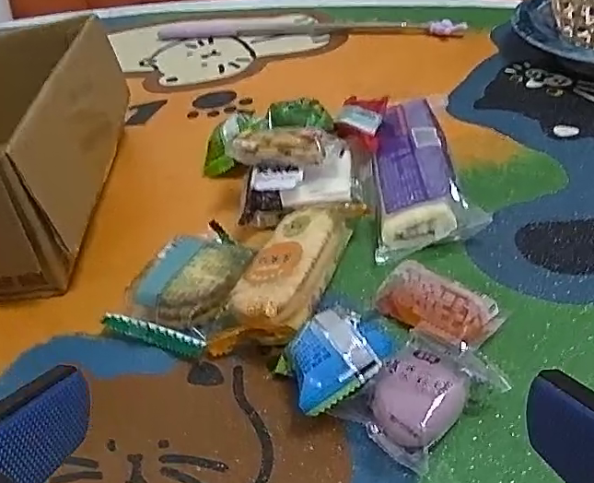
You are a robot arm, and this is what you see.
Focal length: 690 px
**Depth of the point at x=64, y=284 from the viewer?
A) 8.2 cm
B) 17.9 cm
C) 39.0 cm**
C) 39.0 cm

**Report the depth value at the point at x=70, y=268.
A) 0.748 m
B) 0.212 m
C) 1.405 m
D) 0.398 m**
D) 0.398 m

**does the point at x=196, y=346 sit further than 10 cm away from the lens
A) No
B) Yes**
B) Yes

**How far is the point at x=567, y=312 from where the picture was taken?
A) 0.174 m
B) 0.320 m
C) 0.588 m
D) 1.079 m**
B) 0.320 m

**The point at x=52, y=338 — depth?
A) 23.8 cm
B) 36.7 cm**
B) 36.7 cm

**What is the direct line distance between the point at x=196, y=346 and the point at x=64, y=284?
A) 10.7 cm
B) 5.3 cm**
A) 10.7 cm

